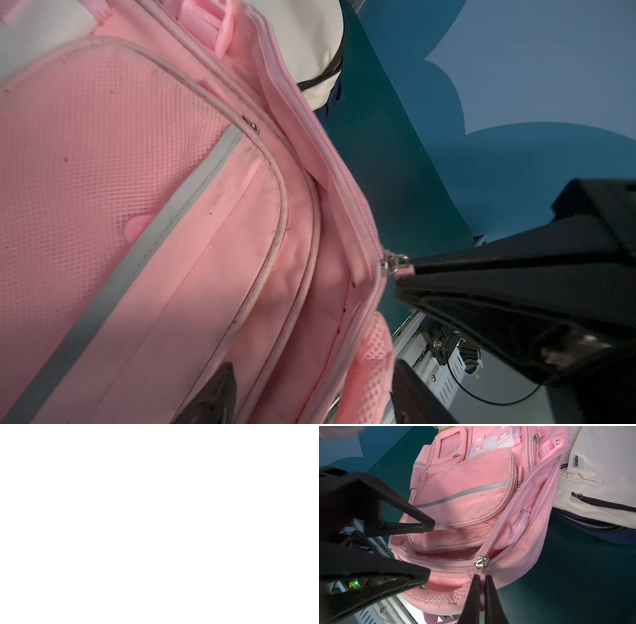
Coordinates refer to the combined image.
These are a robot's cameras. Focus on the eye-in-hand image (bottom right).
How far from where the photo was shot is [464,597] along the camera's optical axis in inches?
4.21

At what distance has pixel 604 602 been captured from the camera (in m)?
0.219

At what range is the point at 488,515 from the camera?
5.23 inches

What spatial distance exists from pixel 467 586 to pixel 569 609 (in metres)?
0.247

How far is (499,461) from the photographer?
160 mm

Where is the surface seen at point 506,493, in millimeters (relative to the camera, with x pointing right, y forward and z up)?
(36, 135, 31)

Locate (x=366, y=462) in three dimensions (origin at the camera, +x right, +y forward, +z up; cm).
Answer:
(-43.1, 43.2, 21.4)

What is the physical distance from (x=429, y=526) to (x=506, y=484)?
0.111m

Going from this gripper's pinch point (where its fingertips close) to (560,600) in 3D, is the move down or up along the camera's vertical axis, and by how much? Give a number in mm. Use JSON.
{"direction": "down", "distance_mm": 101}

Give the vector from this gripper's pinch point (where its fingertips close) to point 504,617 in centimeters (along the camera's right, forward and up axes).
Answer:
(1.3, -4.0, 0.6)

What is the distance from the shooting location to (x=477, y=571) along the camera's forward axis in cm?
10.3

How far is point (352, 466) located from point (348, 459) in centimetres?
2.3

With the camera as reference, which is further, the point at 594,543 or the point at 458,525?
the point at 594,543

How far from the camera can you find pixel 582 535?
26.1 cm

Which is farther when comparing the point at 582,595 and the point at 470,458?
the point at 582,595

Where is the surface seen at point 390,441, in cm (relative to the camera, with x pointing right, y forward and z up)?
(-35.5, 45.1, 30.2)

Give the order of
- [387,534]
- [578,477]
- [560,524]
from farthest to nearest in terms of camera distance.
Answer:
[560,524] → [578,477] → [387,534]

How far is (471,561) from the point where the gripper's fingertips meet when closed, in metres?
0.022

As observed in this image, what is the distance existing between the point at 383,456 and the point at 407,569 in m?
0.562

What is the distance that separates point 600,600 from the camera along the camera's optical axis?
221 millimetres

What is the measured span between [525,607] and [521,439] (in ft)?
0.972

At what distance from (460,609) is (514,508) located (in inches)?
4.27

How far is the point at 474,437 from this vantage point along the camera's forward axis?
0.242 metres

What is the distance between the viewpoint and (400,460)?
42.6 cm

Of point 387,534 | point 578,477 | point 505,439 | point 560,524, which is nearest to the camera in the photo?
point 387,534

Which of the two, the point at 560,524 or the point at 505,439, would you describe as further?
the point at 560,524

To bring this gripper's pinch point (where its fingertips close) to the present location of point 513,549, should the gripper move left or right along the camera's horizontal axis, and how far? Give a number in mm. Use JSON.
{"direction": "right", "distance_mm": 38}
